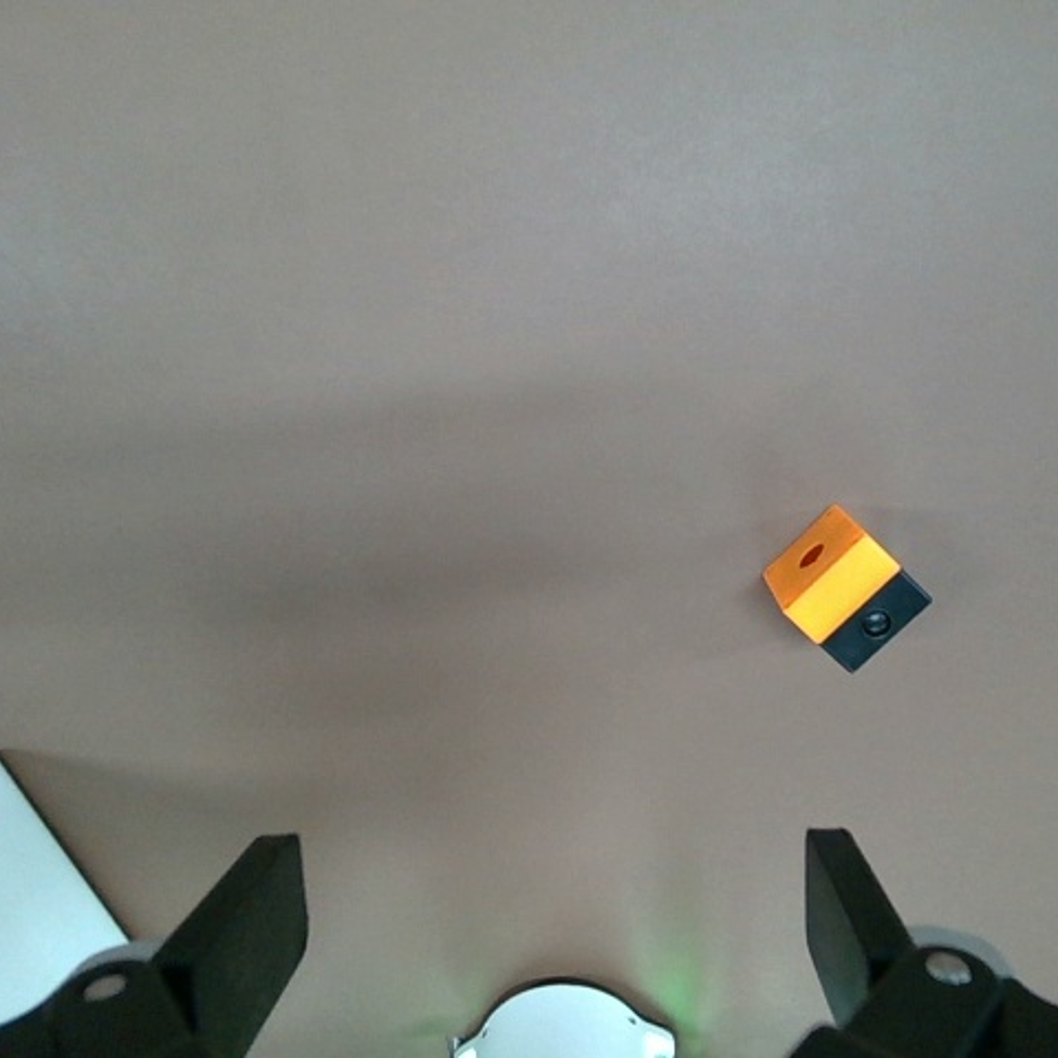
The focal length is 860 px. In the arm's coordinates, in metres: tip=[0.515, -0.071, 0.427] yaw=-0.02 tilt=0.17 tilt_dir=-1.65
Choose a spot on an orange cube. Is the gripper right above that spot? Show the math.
Orange cube: at (845, 583)
Going straight down, the gripper lands at: (595, 442)
Gap right in the image ≈ 0.156 m
Gap up in the image ≈ -0.076 m
Image right, in the arm's axes = (cos(yaw), sin(yaw)) = (cos(-0.02), sin(-0.02)) = (1.000, -0.020)
Image up, in the arm's axes = (-sin(yaw), cos(yaw)) = (0.020, 1.000)
Move = gap right * image right + gap up * image up = 0.156 * (1.000, -0.020) + (-0.076) * (0.020, 1.000) = (0.154, -0.079) m
Goal = tip + move = (0.515, -0.071) + (0.154, -0.079) = (0.669, -0.150) m
Length of the move = sqrt(0.154^2 + (-0.079)^2) = 0.173 m
Lined up (within 0.02 m)? 0.173 >= 0.02, so no
